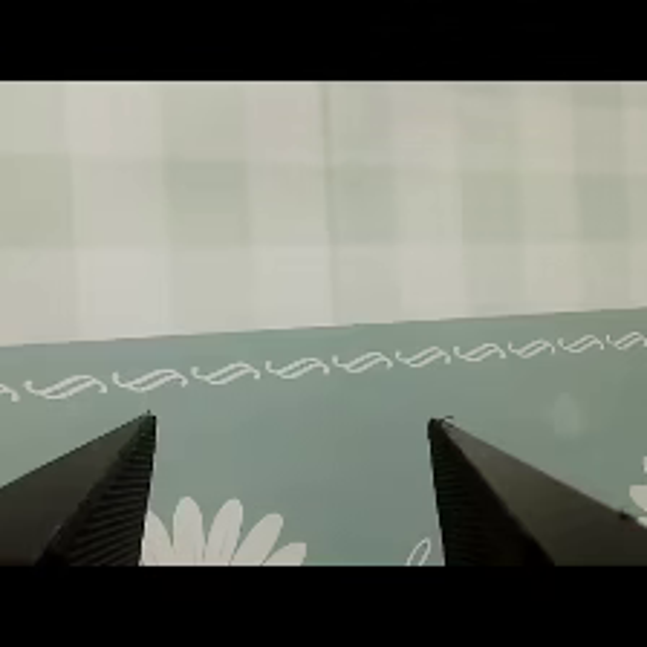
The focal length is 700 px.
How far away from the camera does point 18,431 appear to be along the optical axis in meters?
0.283

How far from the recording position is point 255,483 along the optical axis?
32.1 centimetres

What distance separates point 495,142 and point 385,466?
0.185 meters

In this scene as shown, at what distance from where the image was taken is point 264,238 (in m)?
0.327

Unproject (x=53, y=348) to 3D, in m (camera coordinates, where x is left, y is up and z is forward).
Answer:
(0.104, -0.006, 0.290)

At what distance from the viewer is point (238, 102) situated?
0.323 m

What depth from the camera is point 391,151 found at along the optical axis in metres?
0.354

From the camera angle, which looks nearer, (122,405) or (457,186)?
(122,405)

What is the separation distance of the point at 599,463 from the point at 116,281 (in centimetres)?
28.8

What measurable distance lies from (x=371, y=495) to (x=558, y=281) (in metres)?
0.165

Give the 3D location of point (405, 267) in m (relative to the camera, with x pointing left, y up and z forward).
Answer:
(-0.053, 0.035, 0.356)

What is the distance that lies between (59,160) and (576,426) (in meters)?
0.305

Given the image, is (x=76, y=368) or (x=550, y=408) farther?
(x=550, y=408)

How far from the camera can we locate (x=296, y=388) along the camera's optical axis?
0.331 meters

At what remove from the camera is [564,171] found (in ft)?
1.302

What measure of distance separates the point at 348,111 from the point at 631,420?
24.6 cm

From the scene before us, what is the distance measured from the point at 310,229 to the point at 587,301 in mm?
177

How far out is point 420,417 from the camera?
1.169 feet

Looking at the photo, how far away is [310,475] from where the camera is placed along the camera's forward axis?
0.332 metres

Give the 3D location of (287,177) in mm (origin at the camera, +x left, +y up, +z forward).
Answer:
(7, 75, 332)
